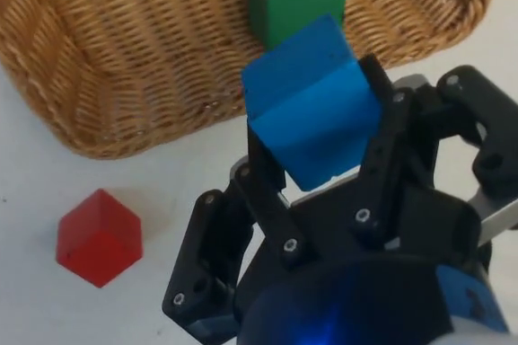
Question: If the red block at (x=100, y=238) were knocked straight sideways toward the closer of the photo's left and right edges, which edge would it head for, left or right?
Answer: left

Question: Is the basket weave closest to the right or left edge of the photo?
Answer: left

